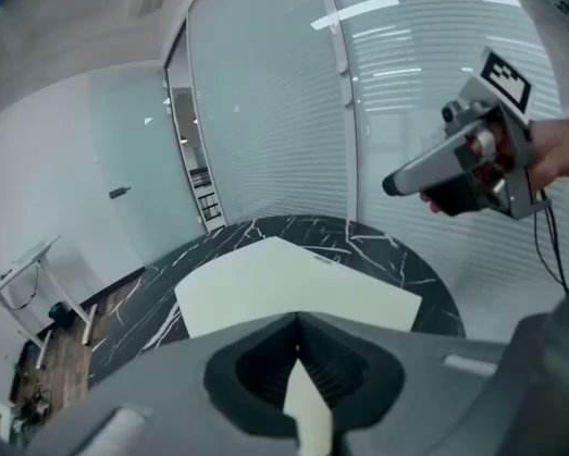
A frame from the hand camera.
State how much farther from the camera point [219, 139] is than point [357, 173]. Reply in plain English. Just about 18.5 inches.
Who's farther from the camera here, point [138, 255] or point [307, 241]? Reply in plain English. That would be point [138, 255].
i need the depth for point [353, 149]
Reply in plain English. About 17.6 inches.
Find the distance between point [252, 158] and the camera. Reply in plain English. It's roughly 31.5 inches from the lens.
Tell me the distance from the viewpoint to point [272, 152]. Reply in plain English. That's 27.3 inches.
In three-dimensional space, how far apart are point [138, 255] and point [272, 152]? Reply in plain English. That's roughly 74.2 inches.
